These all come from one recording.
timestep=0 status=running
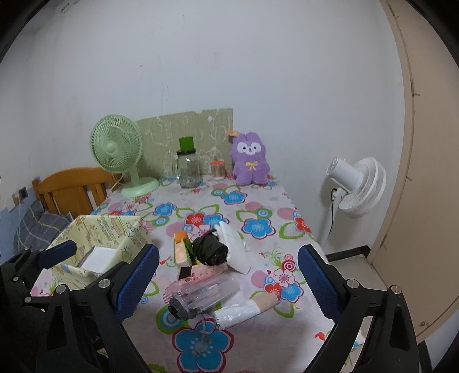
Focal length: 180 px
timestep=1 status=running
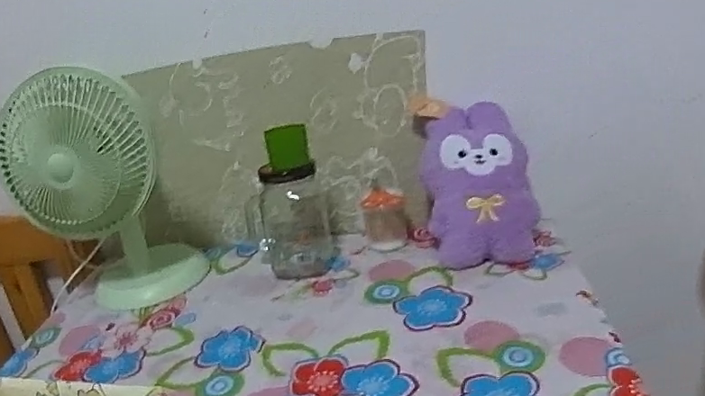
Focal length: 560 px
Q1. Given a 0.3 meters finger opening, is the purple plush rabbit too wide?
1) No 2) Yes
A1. 1) No

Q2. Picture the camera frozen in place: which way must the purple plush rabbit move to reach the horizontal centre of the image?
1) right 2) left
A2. 2) left

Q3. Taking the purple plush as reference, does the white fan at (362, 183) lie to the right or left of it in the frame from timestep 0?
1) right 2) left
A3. 1) right

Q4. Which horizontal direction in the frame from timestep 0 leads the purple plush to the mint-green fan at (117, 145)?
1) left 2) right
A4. 1) left

